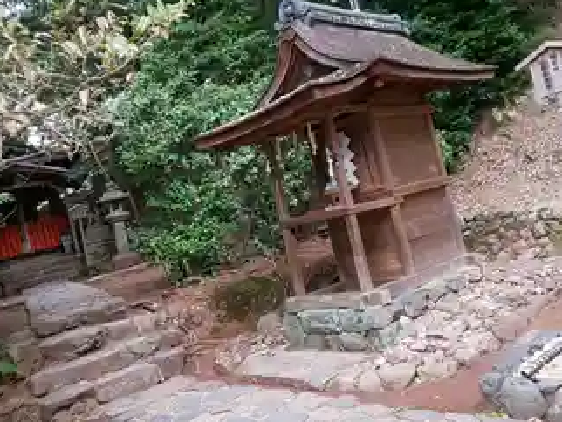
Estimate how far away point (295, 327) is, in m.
6.65
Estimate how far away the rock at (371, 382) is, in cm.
508.2
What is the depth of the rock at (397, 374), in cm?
502.5
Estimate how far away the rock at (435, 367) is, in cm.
503.1
